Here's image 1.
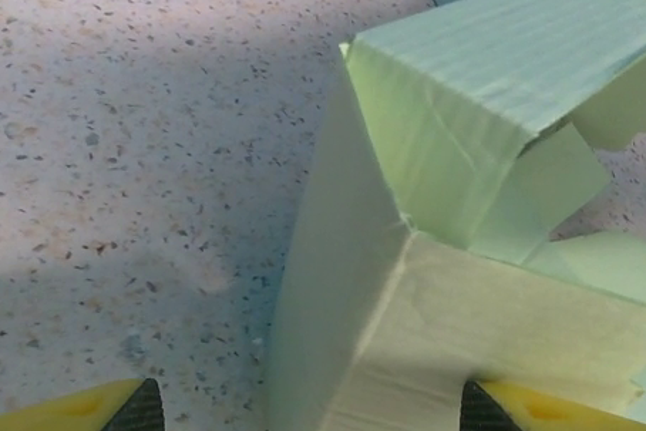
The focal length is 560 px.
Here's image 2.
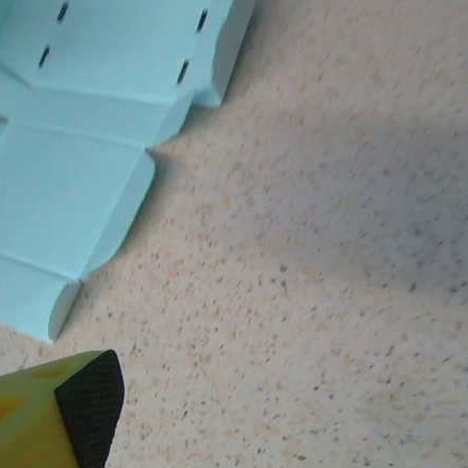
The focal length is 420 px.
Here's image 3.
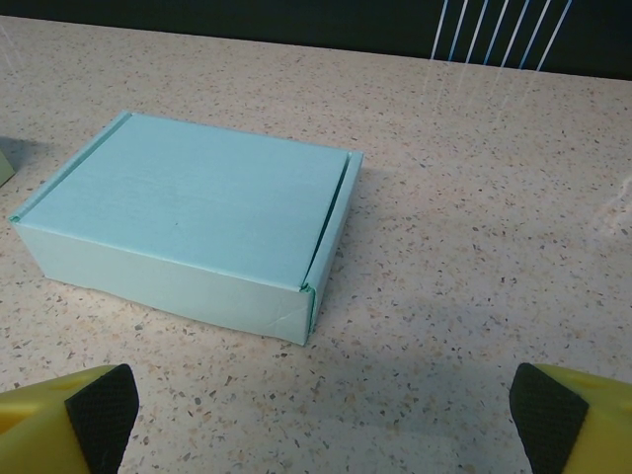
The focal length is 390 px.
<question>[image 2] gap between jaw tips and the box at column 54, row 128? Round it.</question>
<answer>About 32 cm.</answer>
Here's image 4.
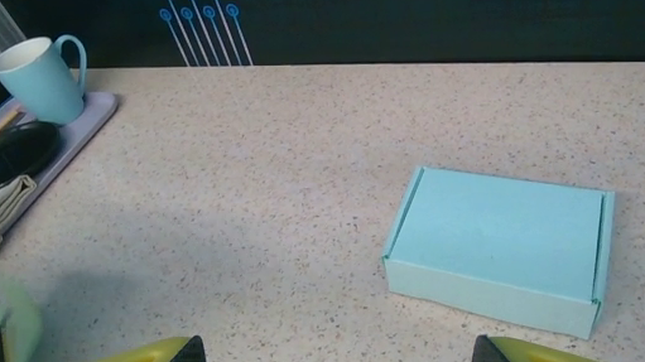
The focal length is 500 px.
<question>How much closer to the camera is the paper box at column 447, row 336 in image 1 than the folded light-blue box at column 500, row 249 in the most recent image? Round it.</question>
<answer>27 cm.</answer>
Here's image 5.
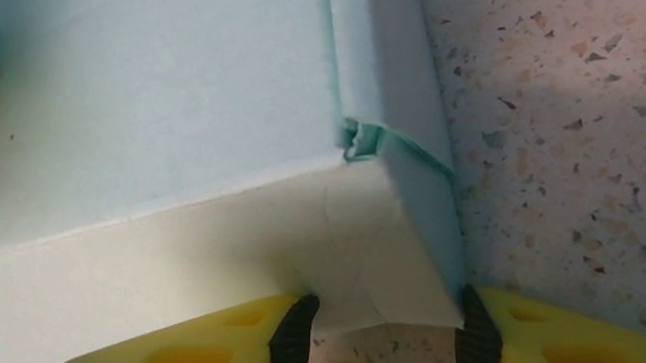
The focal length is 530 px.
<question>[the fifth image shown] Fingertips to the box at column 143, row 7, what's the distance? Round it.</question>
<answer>About 7 cm.</answer>
